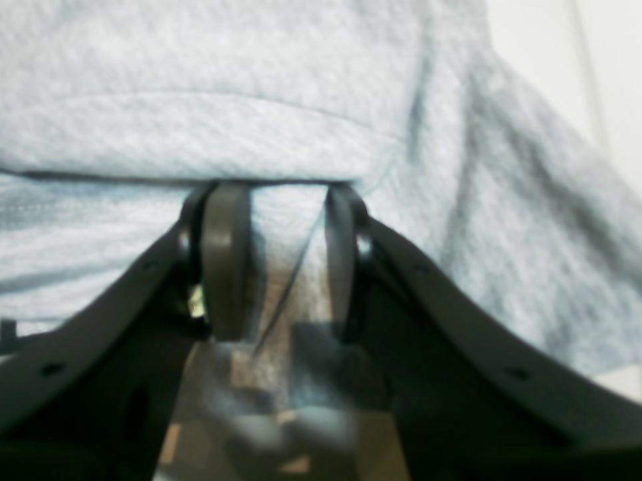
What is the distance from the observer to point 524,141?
10.6 cm

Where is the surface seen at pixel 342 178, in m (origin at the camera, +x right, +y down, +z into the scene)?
(0.006, -0.018, 0.105)

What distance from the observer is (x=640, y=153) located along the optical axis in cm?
11.4

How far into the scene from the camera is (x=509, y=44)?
11.5 centimetres

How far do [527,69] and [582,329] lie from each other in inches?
2.98

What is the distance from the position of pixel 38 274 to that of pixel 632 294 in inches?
6.63

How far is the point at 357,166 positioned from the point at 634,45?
88 mm

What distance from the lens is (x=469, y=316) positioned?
67mm

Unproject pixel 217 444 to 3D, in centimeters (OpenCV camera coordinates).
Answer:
(-3.4, 6.6, 11.6)

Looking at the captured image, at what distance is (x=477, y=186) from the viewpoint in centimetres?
10.9

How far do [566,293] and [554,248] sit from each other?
12 mm

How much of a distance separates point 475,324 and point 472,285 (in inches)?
1.82

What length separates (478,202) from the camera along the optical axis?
10.9 centimetres

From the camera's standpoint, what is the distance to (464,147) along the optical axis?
4.29 inches

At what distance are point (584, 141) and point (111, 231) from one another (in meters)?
0.137

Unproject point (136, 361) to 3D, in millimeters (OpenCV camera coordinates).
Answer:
(-34, 22, 64)

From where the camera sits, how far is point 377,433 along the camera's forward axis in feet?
0.373

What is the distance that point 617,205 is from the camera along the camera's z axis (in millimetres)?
101
